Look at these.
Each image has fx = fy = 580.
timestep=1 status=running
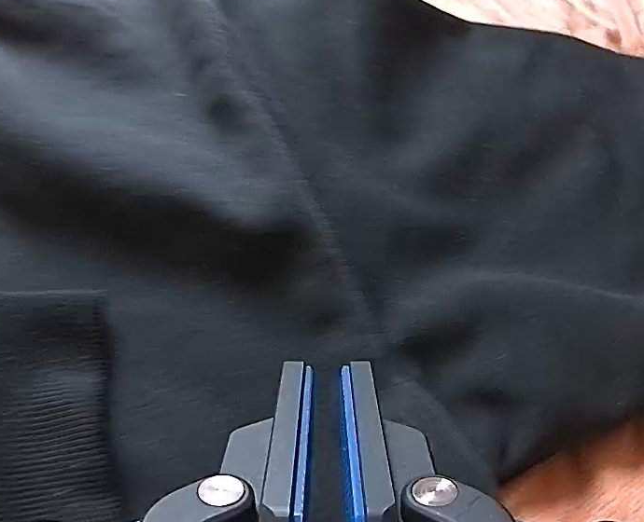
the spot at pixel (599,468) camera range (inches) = 6.5
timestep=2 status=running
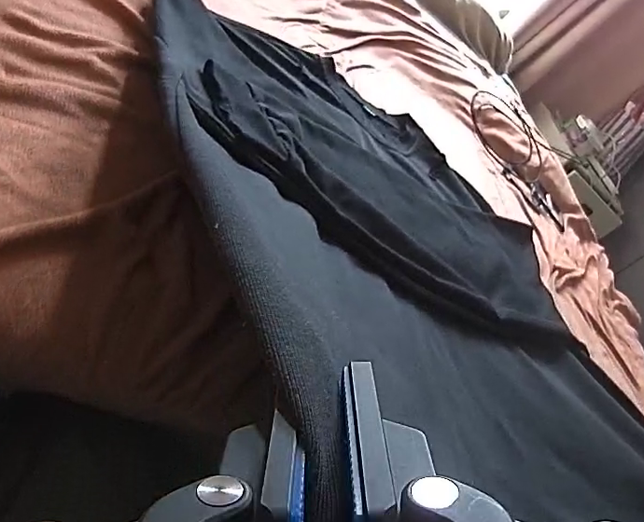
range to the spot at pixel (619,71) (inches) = 79.0
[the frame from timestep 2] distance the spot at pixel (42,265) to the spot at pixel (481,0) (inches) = 59.8
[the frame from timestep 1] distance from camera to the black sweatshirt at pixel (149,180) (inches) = 7.1
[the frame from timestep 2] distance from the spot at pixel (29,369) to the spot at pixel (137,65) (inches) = 10.7
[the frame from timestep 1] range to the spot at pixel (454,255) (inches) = 7.5
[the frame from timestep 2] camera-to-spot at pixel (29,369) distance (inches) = 9.9
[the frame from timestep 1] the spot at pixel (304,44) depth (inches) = 9.0
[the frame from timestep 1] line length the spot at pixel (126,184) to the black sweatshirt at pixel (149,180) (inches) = 0.3
